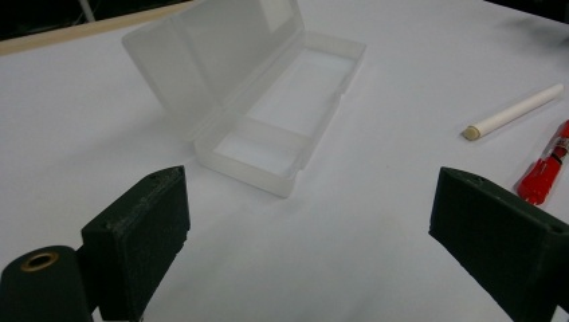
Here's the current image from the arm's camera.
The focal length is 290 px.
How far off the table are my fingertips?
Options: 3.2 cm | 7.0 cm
7.0 cm
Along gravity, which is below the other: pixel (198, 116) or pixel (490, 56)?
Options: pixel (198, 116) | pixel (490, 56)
pixel (490, 56)
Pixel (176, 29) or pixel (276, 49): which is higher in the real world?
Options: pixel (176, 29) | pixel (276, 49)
pixel (176, 29)
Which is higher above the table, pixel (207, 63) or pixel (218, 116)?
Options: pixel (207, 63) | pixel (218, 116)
pixel (207, 63)
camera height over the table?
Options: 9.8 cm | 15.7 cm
15.7 cm
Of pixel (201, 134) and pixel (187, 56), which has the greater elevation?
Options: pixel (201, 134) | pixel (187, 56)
pixel (187, 56)
